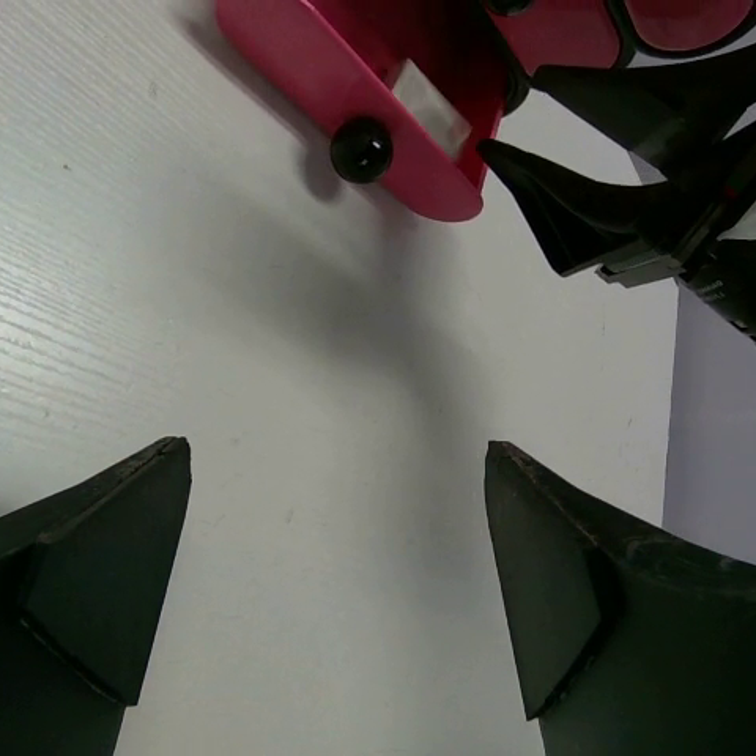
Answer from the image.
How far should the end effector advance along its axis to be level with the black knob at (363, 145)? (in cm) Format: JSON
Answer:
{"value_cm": 18.2}
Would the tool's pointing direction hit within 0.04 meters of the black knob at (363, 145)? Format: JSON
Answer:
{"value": true}
